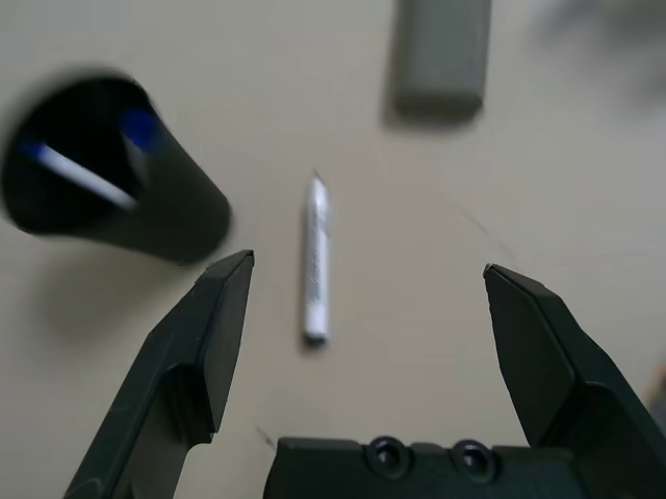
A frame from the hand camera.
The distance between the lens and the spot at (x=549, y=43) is 30.3 centimetres.
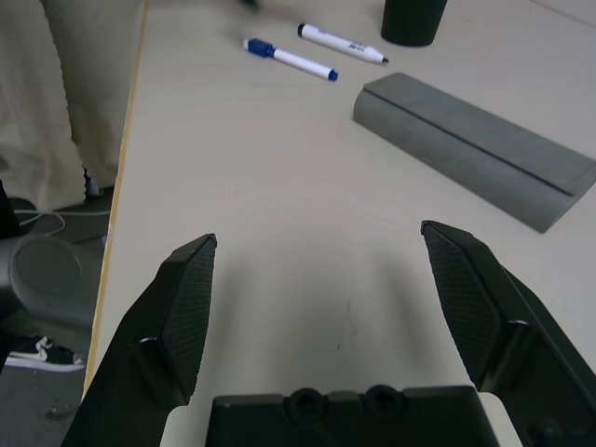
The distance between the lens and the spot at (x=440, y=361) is 16.7 centimetres.
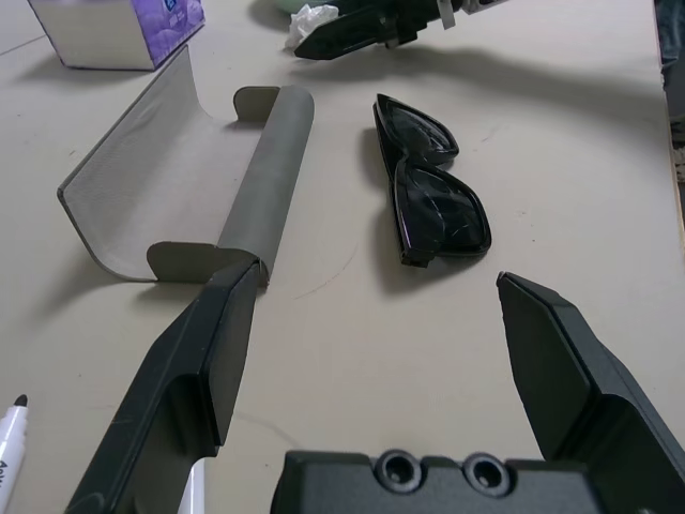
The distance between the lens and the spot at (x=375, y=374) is 17.5 centimetres.
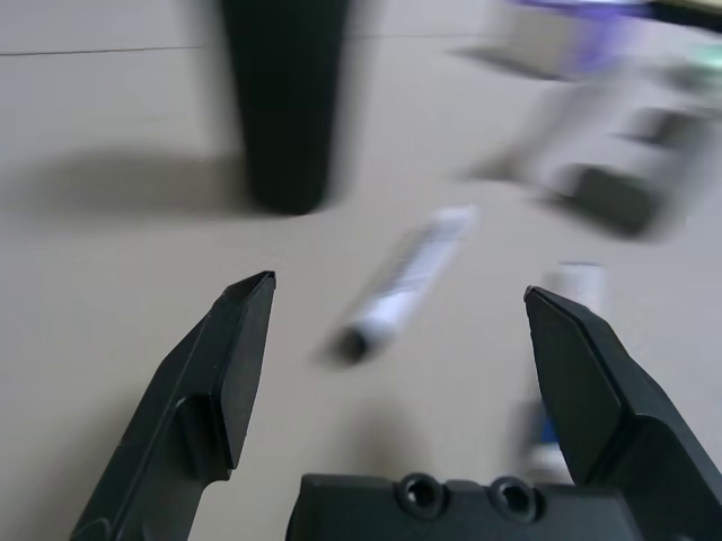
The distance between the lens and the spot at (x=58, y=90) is 33.6 centimetres.
